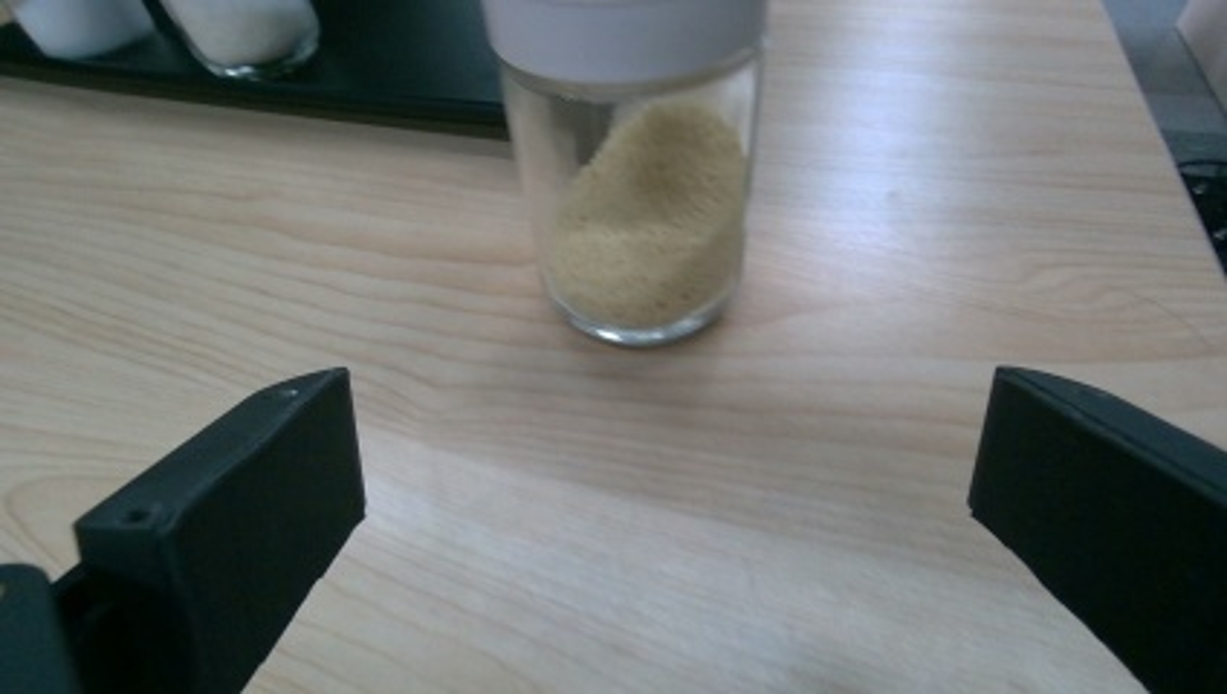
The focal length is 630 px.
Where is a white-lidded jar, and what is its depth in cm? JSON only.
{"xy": [629, 70], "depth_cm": 11.8}
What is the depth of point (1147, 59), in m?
1.623
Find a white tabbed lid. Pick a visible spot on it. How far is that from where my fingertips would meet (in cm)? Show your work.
Where the fingertips would meet: pixel (662, 383), depth ≈ 11.2 cm
White tabbed lid: pixel (588, 41), depth ≈ 11.4 cm
Forward = object depth − fingertip depth = 11.4 − 11.2 = 0.2 cm
Right of the fingertips ≈ -1.3 cm
Down from the fingertips ≈ -6.2 cm
Total distance = √(forward² + right² + down²) = √(0.2² + (-1.3)² + (-6.2)²) = 6.3 cm
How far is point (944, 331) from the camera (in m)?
0.179
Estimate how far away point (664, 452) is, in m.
0.160
